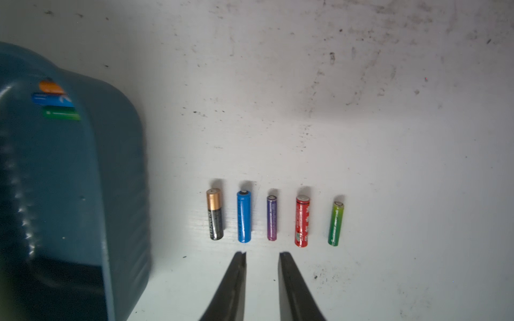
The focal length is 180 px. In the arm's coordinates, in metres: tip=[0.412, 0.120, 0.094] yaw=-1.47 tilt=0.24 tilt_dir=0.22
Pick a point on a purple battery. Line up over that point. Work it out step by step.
Purple battery: pixel (272, 198)
Where the gripper would land: (260, 192)
Error right in the image ≈ 0.012 m
Error up in the image ≈ -0.003 m
Image right, in the arm's axes = (cos(yaw), sin(yaw)) = (cos(-1.47), sin(-1.47)) = (0.101, -0.995)
Image up, in the arm's axes = (-sin(yaw), cos(yaw)) = (0.995, 0.101)
Move = error right × image right + error up × image up = 0.012 × (0.101, -0.995) + (-0.003) × (0.995, 0.101) = (-0.002, -0.012) m
Goal = tip + move = (0.412, 0.120) + (-0.002, -0.012) = (0.410, 0.108) m
Length of the move = √((-0.002)² + (-0.012)²) = 0.012 m
Lined up before the move (within 0.02 m)? 0.012 < 0.02, so yes
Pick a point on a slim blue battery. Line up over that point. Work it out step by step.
Slim blue battery: pixel (243, 194)
Where the gripper would land: (260, 192)
Error right in the image ≈ -0.016 m
Error up in the image ≈ 0.002 m
Image right, in the arm's axes = (cos(yaw), sin(yaw)) = (cos(-1.47), sin(-1.47)) = (0.101, -0.995)
Image up, in the arm's axes = (-sin(yaw), cos(yaw)) = (0.995, 0.101)
Move = error right × image right + error up × image up = -0.016 × (0.101, -0.995) + 0.002 × (0.995, 0.101) = (0.000, 0.016) m
Goal = tip + move = (0.412, 0.120) + (0.000, 0.016) = (0.412, 0.136) m
Length of the move = √(0.000² + 0.016²) = 0.016 m
Lined up before the move (within 0.02 m)? 0.016 < 0.02, so yes
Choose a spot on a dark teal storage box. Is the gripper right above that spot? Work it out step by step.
Dark teal storage box: pixel (75, 241)
Where the gripper would land: (260, 192)
Error right in the image ≈ -0.203 m
Error up in the image ≈ -0.057 m
Image right, in the arm's axes = (cos(yaw), sin(yaw)) = (cos(-1.47), sin(-1.47)) = (0.101, -0.995)
Image up, in the arm's axes = (-sin(yaw), cos(yaw)) = (0.995, 0.101)
Move = error right × image right + error up × image up = -0.203 × (0.101, -0.995) + (-0.057) × (0.995, 0.101) = (-0.077, 0.196) m
Goal = tip + move = (0.412, 0.120) + (-0.077, 0.196) = (0.335, 0.316) m
Length of the move = √((-0.077)² + 0.196²) = 0.211 m
Lined up (within 0.02 m)? 0.211 ≥ 0.02, so no
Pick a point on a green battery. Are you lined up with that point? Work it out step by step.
Green battery: pixel (338, 209)
Where the gripper would land: (260, 192)
Error right in the image ≈ 0.076 m
Error up in the image ≈ -0.011 m
Image right, in the arm's axes = (cos(yaw), sin(yaw)) = (cos(-1.47), sin(-1.47)) = (0.101, -0.995)
Image up, in the arm's axes = (-sin(yaw), cos(yaw)) = (0.995, 0.101)
Move = error right × image right + error up × image up = 0.076 × (0.101, -0.995) + (-0.011) × (0.995, 0.101) = (-0.003, -0.077) m
Goal = tip + move = (0.412, 0.120) + (-0.003, -0.077) = (0.409, 0.043) m
Length of the move = √((-0.003)² + (-0.077)²) = 0.077 m
Lined up (within 0.02 m)? 0.077 ≥ 0.02, so no
